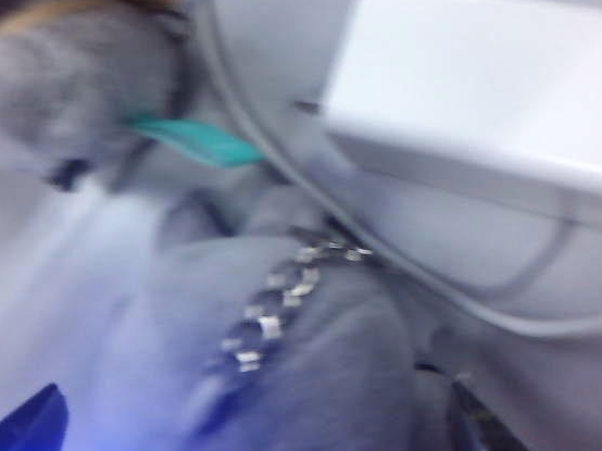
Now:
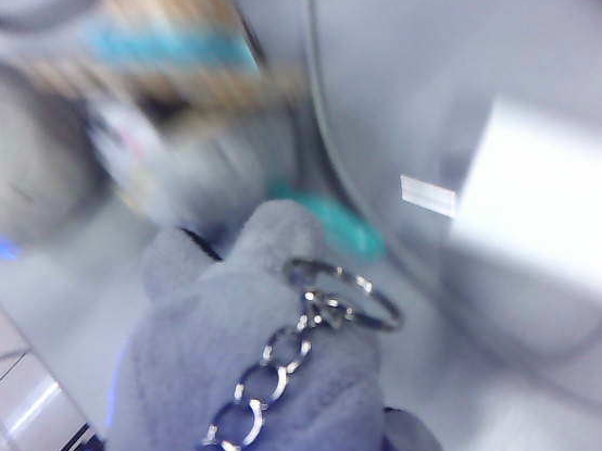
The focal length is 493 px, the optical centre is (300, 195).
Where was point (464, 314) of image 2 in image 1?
[386, 253]
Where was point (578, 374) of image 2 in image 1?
[526, 310]
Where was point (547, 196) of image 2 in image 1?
[432, 56]
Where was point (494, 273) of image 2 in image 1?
[417, 200]
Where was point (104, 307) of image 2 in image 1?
out of view
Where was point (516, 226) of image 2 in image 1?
[399, 100]
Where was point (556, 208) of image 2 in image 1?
[445, 69]
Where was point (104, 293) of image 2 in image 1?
out of view
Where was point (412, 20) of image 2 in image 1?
out of view
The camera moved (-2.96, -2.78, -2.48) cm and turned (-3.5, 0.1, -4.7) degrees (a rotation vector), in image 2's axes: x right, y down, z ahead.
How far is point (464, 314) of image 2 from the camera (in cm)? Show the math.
In image 1: (386, 253)
Lens distortion: small
Without the rotation = (386, 253) rotated by (3.5, -0.1, 4.7) degrees = (381, 229)
Parallax in y = 229 − 314 = -85 px
Pixels from centre = 229 − 195 = 34 px
Depth = (focal length × move down − pixels from centre × move ahead) ÷ parallax = (493 × (-2.78) − 34 × (-2.48)) ÷ (-85) = (-1370.54 − (-84.32)) ÷ (-85) = -1286.22 ÷ (-85) = 15.1 cm
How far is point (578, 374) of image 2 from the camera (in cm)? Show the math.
In image 1: (526, 310)
Lens distortion: small
Without the rotation = (526, 310) rotated by (3.5, -0.1, 4.7) degrees = (513, 296)
Parallax in y = 296 − 374 = -78 px
Pixels from centre = 296 − 195 = 101 px
Depth = (focal length × move down − pixels from centre × move ahead) ÷ parallax = (493 × (-2.78) − 101 × (-2.48)) ÷ (-78) = (-1370.54 − (-250.48)) ÷ (-78) = -1120.06 ÷ (-78) = 14.4 cm
